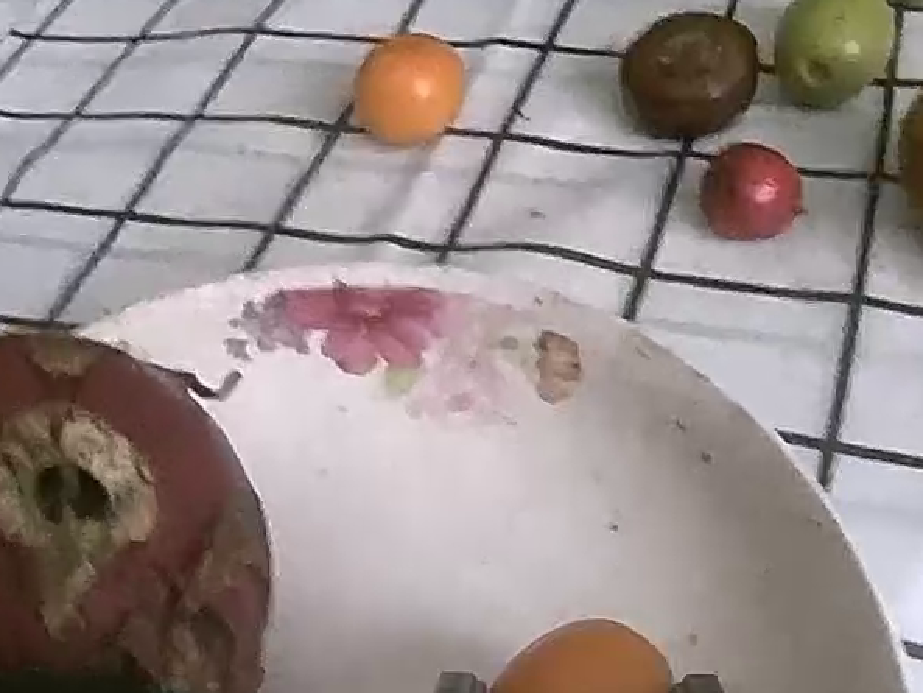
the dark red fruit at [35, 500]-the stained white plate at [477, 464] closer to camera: dark red fruit
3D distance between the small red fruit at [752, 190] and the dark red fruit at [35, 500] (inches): 6
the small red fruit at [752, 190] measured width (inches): 1
